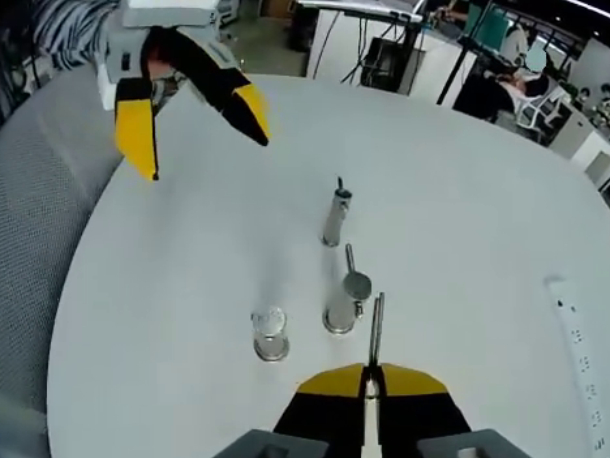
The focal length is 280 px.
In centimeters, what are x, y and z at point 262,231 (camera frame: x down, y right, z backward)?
(0.2, -4.1, -26.3)

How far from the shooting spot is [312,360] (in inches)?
7.59

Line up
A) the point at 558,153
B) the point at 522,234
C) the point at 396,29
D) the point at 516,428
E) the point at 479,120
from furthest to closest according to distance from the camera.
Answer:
the point at 558,153 > the point at 396,29 > the point at 479,120 > the point at 522,234 > the point at 516,428

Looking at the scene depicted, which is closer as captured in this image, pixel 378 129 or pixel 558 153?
pixel 378 129

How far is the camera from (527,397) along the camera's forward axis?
0.17 meters

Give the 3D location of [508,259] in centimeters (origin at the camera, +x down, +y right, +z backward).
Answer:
(3.6, 25.1, -27.3)

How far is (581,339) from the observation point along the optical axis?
20.0 centimetres

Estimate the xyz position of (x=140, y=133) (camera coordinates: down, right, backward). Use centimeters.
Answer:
(-4.9, -8.8, -11.9)

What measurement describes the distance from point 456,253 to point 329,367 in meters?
0.19

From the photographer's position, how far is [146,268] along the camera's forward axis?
225 millimetres

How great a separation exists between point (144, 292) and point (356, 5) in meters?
0.59

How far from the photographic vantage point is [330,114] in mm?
419

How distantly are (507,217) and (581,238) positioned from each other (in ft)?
0.78

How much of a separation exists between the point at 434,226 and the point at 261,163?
0.22 metres

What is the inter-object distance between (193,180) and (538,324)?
43.5 cm

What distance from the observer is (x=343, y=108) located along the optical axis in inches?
17.17

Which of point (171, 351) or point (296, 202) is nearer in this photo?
point (171, 351)

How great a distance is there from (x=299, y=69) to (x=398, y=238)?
2.55m

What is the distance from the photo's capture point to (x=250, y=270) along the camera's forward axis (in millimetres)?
237

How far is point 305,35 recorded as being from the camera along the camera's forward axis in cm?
274.8

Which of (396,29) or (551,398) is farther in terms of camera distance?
(396,29)

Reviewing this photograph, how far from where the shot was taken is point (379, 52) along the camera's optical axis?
204.4 centimetres

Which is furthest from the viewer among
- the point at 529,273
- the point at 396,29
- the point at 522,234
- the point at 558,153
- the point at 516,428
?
the point at 558,153
